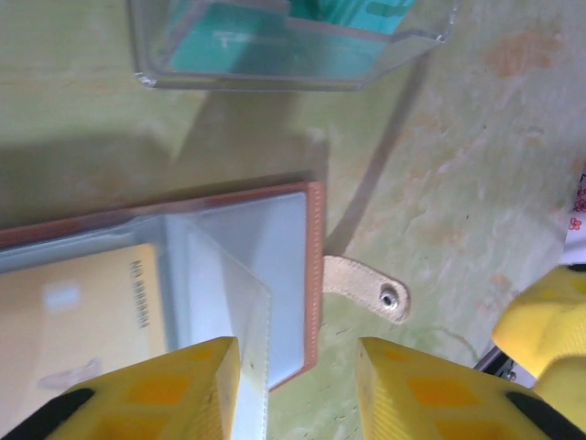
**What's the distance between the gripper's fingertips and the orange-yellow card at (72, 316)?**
6.8 cm.

